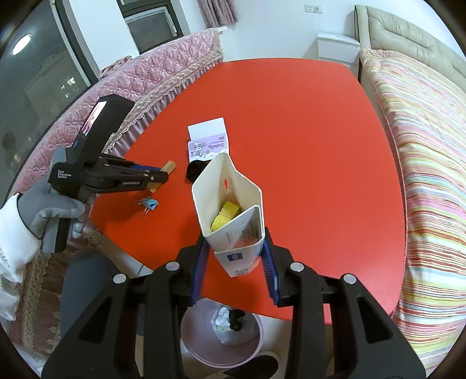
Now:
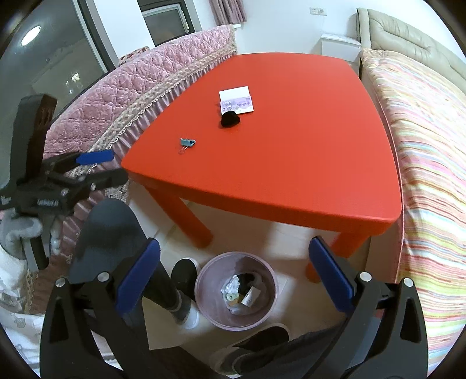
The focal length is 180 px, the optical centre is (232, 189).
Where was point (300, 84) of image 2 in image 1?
[293, 105]
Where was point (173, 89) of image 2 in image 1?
[146, 113]
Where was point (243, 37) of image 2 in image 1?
[235, 39]
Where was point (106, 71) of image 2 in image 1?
[89, 84]
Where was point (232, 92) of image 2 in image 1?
[204, 128]
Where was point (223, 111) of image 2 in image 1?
[191, 157]
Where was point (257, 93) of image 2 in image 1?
[237, 123]
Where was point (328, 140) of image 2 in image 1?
[324, 208]
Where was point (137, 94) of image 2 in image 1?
hidden
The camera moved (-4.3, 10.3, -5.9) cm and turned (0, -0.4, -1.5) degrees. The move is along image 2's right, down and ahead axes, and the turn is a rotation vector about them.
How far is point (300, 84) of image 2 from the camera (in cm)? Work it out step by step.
In image 1: (293, 105)
Lens distortion: too large to triangulate
Depth: about 37.8 cm
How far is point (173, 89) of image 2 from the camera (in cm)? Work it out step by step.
In image 1: (146, 113)
Lens distortion: too large to triangulate
Depth: about 49.5 cm
